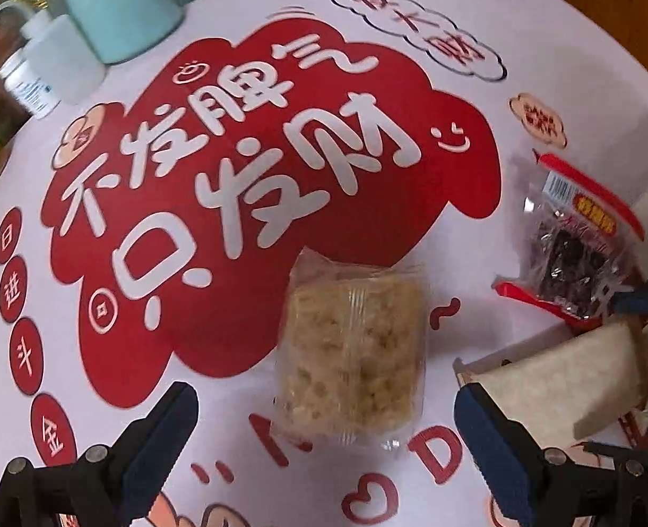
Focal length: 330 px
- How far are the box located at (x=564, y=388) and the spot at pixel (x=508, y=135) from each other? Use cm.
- Looks like 17 centimetres.
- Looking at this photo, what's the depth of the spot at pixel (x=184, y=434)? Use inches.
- Roughly 4 inches.
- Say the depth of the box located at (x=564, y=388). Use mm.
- I'd estimate 123 millimetres.
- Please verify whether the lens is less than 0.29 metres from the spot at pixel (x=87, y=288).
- Yes.
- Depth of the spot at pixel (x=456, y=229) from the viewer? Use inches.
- Roughly 7 inches.
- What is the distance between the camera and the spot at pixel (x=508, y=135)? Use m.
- Looks like 0.19 metres.
